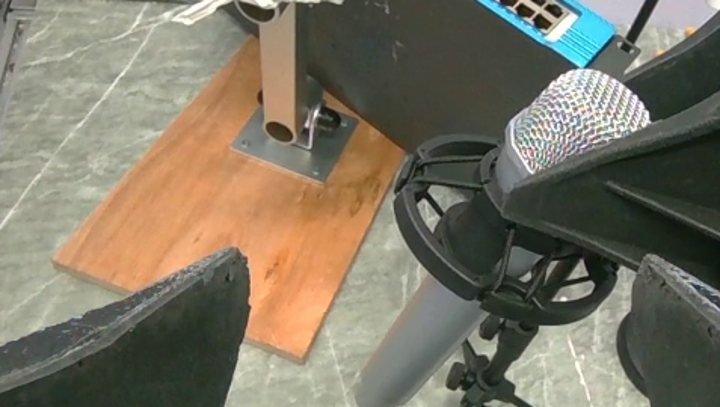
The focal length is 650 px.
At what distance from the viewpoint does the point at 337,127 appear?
663 millimetres

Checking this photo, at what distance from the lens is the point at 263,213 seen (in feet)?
2.066

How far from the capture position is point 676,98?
218 millimetres

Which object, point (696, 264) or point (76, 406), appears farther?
point (696, 264)

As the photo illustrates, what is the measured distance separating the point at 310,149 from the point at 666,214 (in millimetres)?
517

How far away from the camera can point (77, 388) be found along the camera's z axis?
3.53 inches

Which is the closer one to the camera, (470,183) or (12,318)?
(470,183)

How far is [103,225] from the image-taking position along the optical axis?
23.83 inches

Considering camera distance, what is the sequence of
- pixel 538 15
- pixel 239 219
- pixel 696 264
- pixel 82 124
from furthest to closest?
pixel 82 124, pixel 239 219, pixel 538 15, pixel 696 264

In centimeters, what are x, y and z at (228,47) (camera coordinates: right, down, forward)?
(-14.7, -18.0, 77.7)

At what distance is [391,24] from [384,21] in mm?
11

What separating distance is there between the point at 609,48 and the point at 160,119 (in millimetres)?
470

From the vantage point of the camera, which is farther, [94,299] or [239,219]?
[239,219]

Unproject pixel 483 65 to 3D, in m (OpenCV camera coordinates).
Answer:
(0.091, -0.101, 0.465)

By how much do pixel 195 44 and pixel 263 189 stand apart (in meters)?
0.231

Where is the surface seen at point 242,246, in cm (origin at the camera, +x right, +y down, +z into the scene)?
(-10.2, 3.8, 60.6)

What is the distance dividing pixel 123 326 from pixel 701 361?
8.9 cm

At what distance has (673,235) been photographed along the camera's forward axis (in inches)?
7.47

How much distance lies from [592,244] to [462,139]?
0.315ft

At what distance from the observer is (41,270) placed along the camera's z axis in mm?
586

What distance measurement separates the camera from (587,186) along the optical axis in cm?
19.0

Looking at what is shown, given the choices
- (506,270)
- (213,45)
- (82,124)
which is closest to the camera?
(506,270)

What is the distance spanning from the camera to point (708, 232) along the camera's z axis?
18.1 cm
